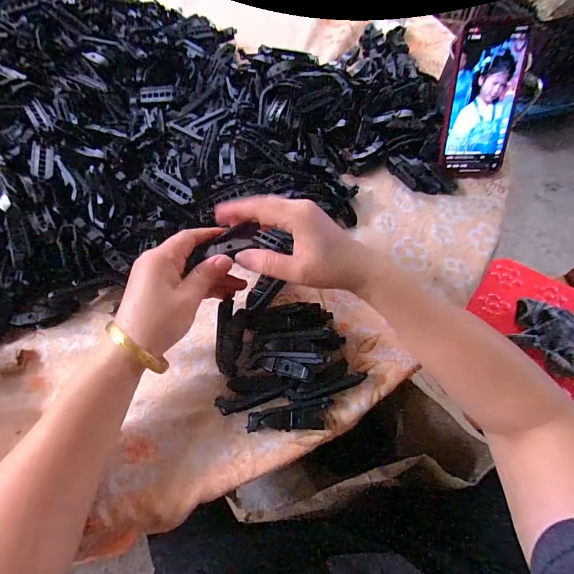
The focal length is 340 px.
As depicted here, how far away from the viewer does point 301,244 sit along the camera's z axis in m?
0.268

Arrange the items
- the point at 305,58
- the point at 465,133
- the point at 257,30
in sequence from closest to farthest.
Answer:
the point at 465,133 → the point at 305,58 → the point at 257,30

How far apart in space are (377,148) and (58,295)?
1.283 feet

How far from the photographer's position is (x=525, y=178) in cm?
125.2

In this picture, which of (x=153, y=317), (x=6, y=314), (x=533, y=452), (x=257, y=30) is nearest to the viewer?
(x=153, y=317)

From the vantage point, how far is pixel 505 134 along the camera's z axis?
0.393m

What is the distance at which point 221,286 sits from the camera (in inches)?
11.99

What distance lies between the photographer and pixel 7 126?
36.7cm

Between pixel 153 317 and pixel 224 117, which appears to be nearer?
pixel 153 317

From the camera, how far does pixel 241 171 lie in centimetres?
37.1

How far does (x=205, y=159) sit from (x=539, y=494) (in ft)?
1.435

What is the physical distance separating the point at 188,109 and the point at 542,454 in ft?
1.700

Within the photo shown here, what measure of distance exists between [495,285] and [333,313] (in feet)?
1.629

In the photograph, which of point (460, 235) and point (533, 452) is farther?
point (460, 235)

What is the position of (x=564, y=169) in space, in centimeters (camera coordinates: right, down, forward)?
(99.0, -42.0, 120.8)

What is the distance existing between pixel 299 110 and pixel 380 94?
0.360 ft

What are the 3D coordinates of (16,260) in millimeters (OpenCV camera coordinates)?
(-252, -25, 317)

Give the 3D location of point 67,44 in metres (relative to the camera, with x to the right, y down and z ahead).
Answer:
(-0.299, -0.330, 0.461)

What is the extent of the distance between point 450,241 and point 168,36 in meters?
0.473

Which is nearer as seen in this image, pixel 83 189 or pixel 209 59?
pixel 83 189

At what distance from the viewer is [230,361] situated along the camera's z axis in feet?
1.001

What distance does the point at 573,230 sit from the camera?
109.1 centimetres

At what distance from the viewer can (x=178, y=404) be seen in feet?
0.990
